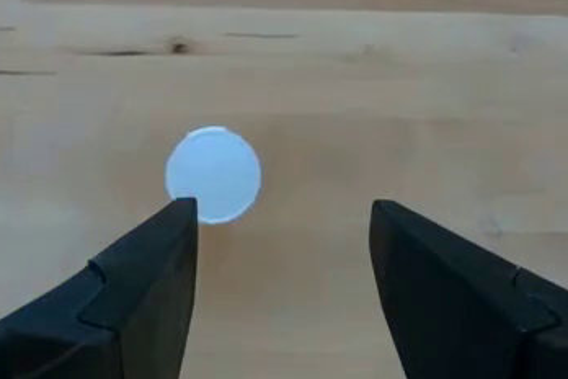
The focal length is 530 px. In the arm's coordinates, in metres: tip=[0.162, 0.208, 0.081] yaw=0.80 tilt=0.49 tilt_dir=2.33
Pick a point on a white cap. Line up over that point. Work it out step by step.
White cap: at (214, 162)
Spot straight below the gripper: (265, 216)
Gap right in the picture ~ -0.019 m
Gap up in the picture ~ 0.017 m
Picture right, in the arm's axes = (cos(yaw), sin(yaw)) = (cos(0.80), sin(0.80)) = (0.697, 0.717)
Picture up, in the arm's axes = (-sin(yaw), cos(yaw)) = (-0.717, 0.697)
Move = gap right * picture right + gap up * picture up = -0.019 * (0.697, 0.717) + 0.017 * (-0.717, 0.697) = (-0.025, -0.002) m
Goal = tip + move = (0.162, 0.208) + (-0.025, -0.002) = (0.137, 0.206) m
Length of the move = sqrt((-0.025)**2 + (-0.002)**2) = 0.025 m
Lined up before the move (within 0.02 m)? 0.025 >= 0.02, so no
